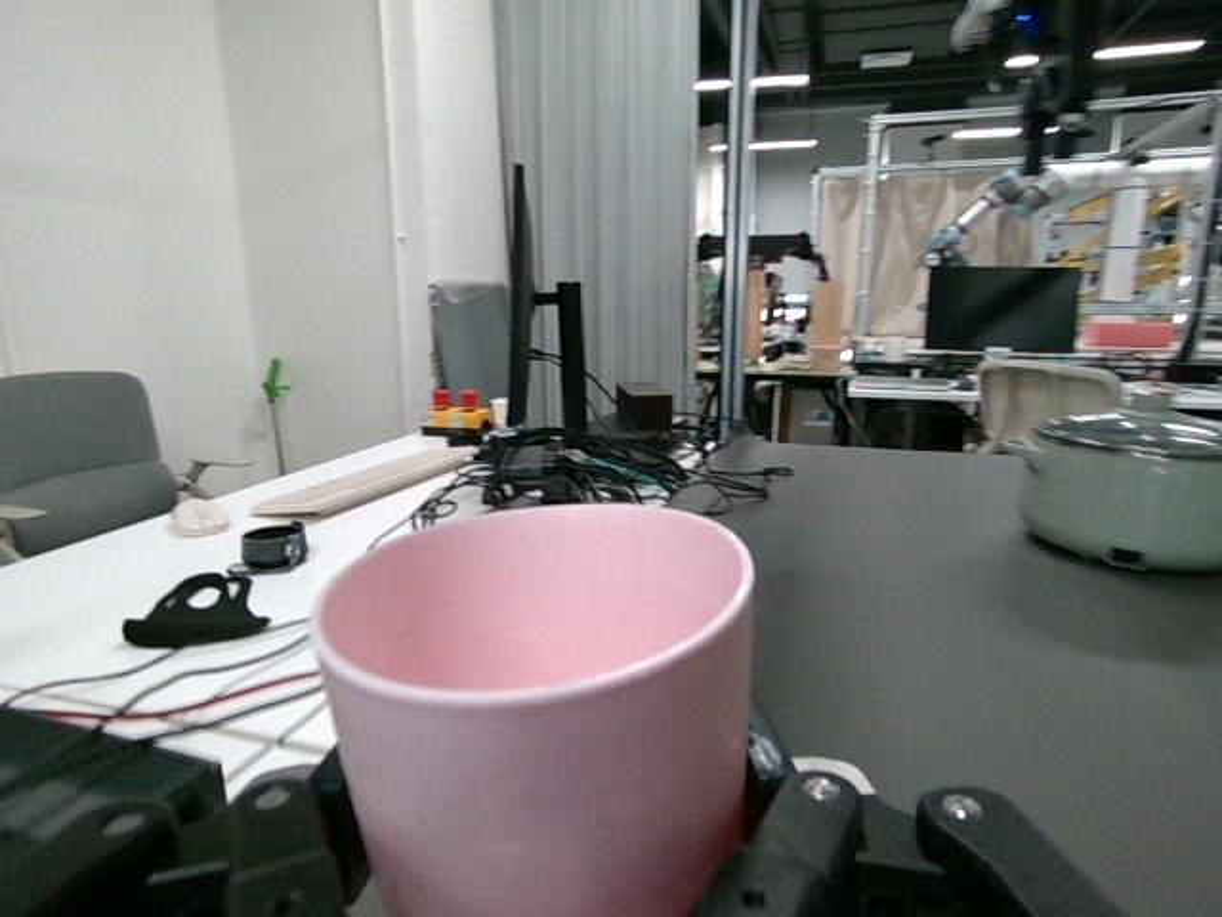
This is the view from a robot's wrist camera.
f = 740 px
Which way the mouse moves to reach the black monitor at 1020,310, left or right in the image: right.
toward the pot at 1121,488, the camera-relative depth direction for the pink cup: farther
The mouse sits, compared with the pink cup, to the left in the photo.
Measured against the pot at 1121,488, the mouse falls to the left in the image.
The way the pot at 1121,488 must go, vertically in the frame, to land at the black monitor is up.
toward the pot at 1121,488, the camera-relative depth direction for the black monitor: closer
